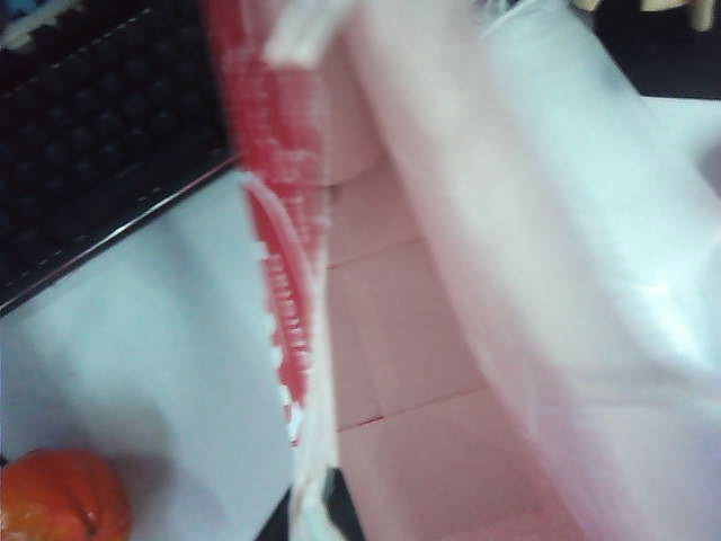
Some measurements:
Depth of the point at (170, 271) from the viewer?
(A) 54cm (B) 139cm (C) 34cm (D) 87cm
C
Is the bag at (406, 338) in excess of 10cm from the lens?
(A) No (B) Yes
B
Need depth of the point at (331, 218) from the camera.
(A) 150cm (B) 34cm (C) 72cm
B
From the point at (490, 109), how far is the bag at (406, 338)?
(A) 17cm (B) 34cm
A
